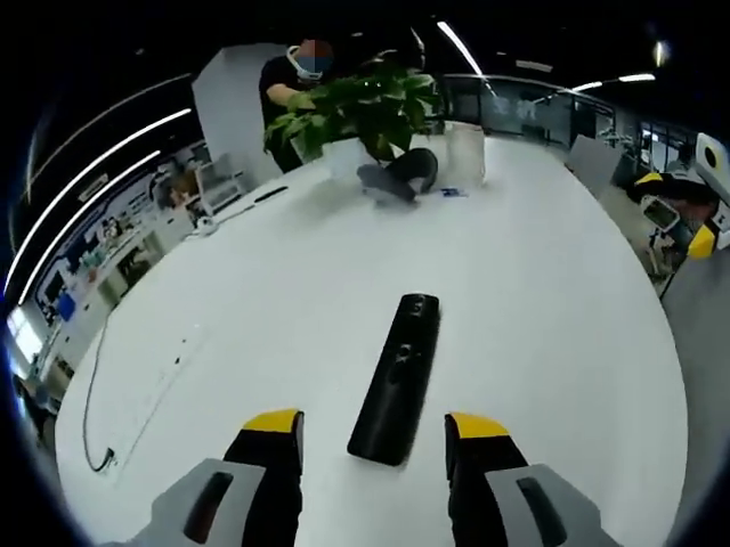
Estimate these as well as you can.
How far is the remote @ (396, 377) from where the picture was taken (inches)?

6.6 in

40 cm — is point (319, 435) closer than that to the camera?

yep

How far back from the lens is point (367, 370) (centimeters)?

19.3 cm

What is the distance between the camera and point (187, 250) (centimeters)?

52.1 cm

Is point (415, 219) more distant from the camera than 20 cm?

yep

